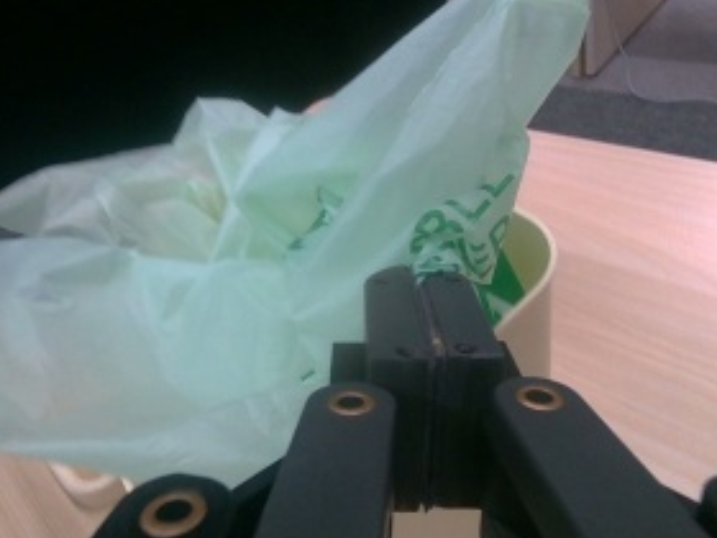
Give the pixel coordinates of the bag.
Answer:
(206, 298)

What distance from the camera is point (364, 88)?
0.163m

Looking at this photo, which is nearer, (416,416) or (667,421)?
(416,416)

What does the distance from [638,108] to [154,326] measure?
1600mm

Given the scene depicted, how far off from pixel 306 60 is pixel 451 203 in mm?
1407

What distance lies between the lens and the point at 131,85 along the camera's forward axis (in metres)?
1.134

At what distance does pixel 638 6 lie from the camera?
1.716 m

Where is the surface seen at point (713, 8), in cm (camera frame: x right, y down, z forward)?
(111.0, -81.4, 173.1)

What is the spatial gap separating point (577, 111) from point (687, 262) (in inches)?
53.18

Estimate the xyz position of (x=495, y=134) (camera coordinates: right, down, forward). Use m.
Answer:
(0.032, -0.031, 0.129)

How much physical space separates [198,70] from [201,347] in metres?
1.203

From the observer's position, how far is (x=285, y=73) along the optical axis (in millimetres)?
1413

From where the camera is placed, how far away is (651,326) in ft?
1.025

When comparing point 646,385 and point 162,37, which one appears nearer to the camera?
point 646,385

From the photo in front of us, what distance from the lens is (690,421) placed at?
27.0cm

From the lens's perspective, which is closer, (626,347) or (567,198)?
(626,347)

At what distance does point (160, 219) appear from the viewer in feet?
0.769

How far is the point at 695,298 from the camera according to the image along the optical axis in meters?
0.317
